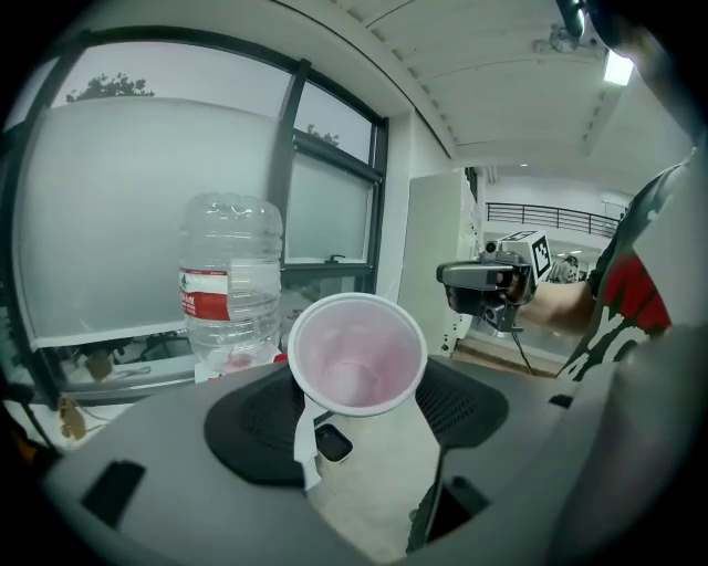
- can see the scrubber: false
